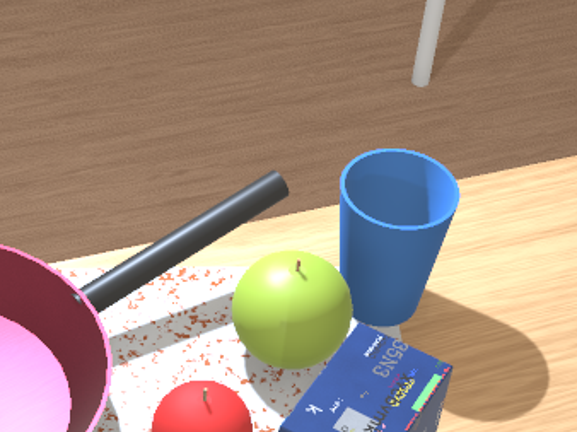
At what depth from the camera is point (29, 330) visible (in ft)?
3.543

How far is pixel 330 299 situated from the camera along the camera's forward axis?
3.417 feet

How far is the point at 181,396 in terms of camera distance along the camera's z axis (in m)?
0.981

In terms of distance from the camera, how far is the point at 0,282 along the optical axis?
3.556ft

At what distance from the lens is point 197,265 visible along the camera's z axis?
1149 mm

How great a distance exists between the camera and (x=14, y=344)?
1071 millimetres
